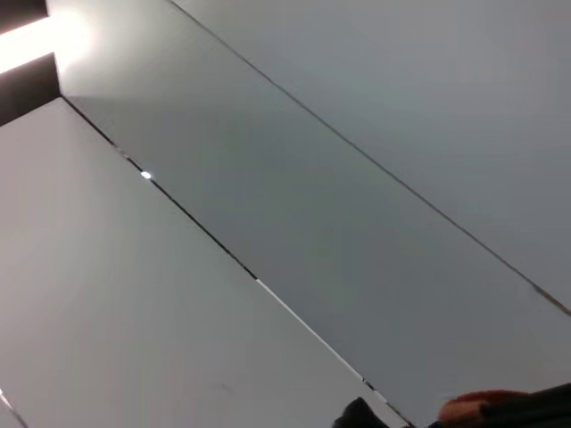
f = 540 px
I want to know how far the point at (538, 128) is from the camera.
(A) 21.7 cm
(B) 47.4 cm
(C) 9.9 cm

(B)

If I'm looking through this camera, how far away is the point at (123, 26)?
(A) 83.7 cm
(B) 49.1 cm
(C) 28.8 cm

(A)

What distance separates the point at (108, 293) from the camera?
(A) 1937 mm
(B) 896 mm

(B)

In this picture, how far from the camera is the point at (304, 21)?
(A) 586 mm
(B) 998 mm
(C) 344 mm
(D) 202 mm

(A)

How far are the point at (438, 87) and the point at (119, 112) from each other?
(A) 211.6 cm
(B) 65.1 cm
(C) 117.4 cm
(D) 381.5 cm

(B)

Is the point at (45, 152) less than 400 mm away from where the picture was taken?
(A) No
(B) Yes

(A)

